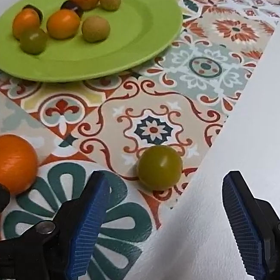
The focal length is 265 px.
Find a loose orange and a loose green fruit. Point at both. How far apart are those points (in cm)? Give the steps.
Loose orange: at (9, 162), depth ≈ 13.3 cm
Loose green fruit: at (159, 166), depth ≈ 15.3 cm
Difference in the image plane ≈ 8.8 cm
Depth difference = 15.3 - 13.3 = 2.0 cm
Total distance = √(difference in the image plane² + depth difference²) = √(8.8² + 2.0²) = 9.0 cm
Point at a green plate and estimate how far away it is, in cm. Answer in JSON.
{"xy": [145, 16], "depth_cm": 29.3}
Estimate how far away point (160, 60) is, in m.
0.253
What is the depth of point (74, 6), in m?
0.271
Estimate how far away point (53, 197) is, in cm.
15.2
